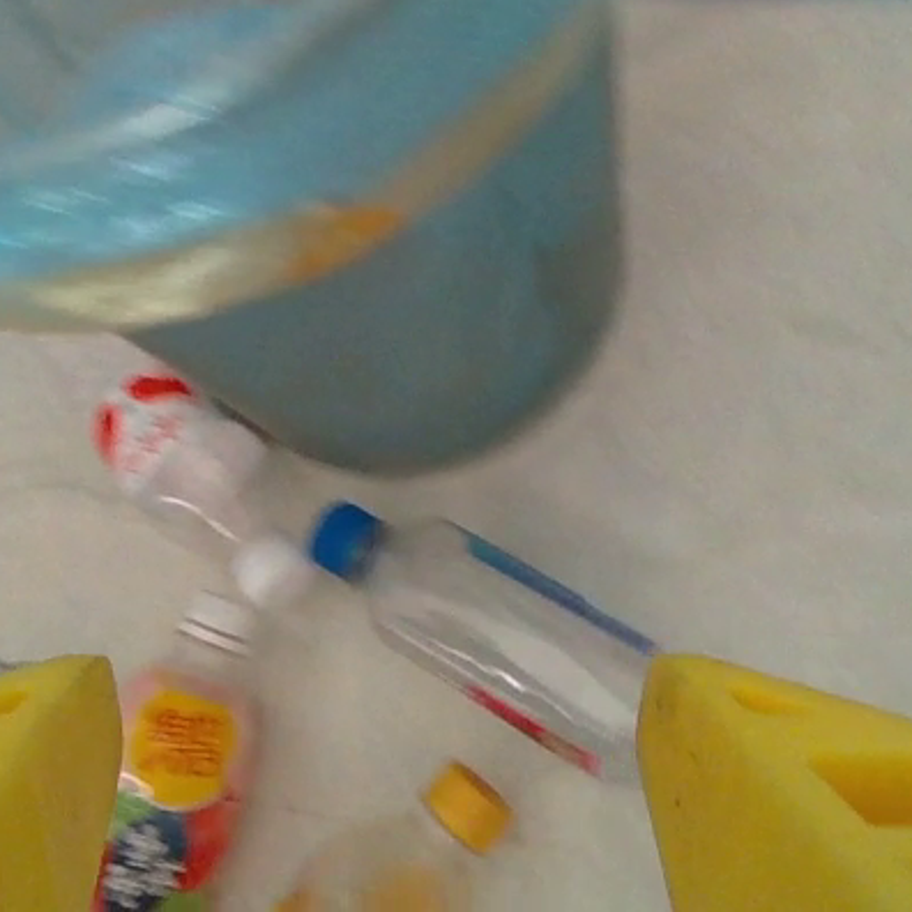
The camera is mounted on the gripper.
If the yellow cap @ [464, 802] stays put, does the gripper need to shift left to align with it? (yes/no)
No
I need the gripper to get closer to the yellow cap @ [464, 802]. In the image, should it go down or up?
Down
